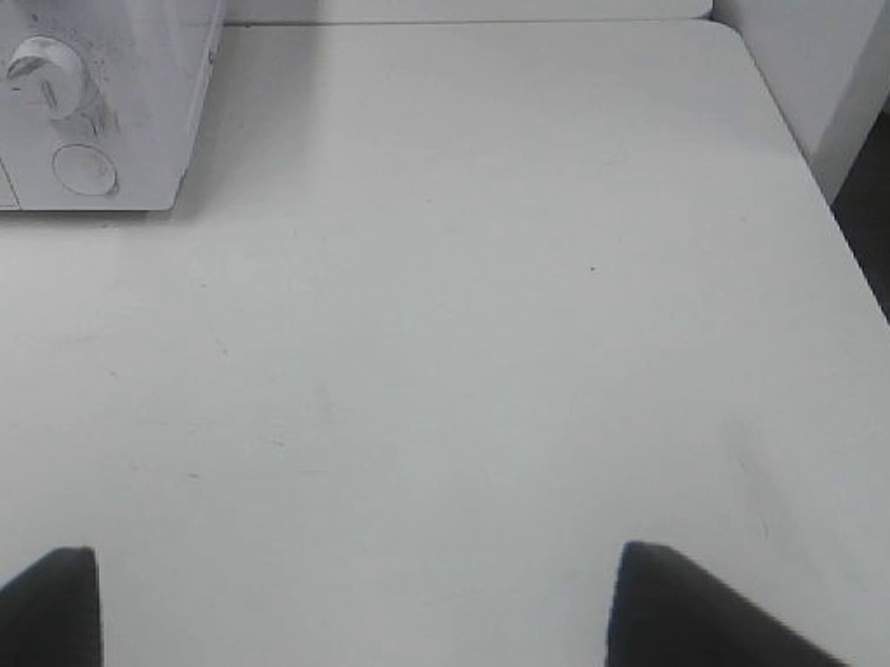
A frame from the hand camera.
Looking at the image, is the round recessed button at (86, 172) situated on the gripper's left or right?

Left, that's it.

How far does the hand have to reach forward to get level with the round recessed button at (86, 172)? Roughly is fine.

Around 0.41 m to go.

